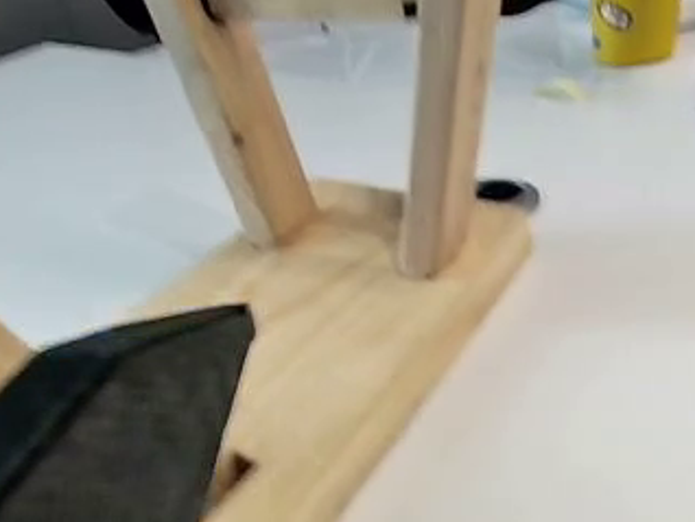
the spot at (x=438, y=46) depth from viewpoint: 9.3 inches
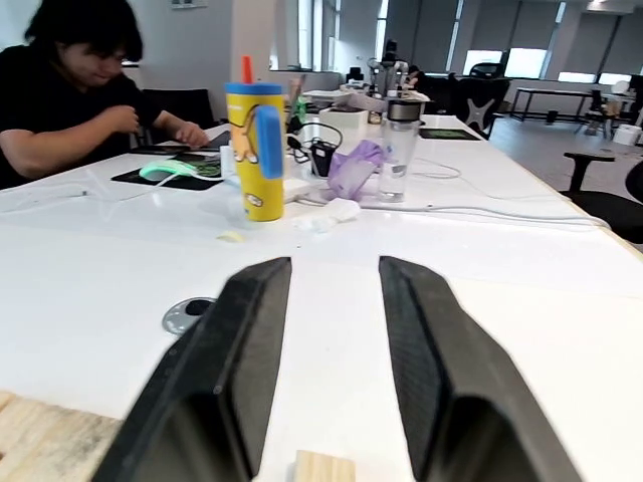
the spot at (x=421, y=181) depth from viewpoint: 26.2 inches
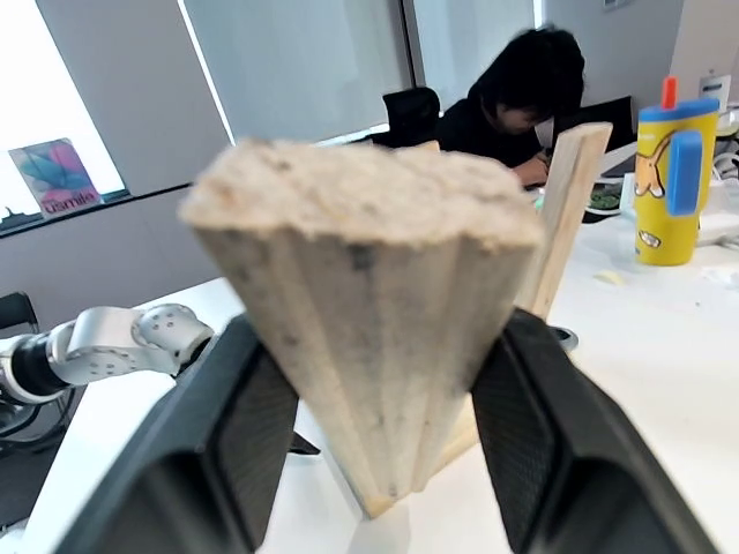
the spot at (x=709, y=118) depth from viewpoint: 16.3 inches
